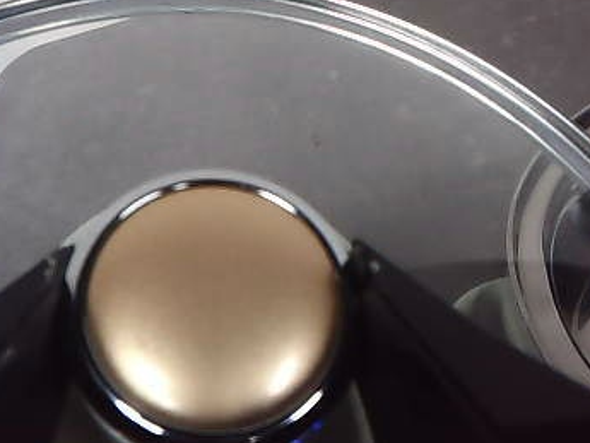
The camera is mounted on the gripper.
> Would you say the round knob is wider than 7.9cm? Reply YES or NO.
NO.
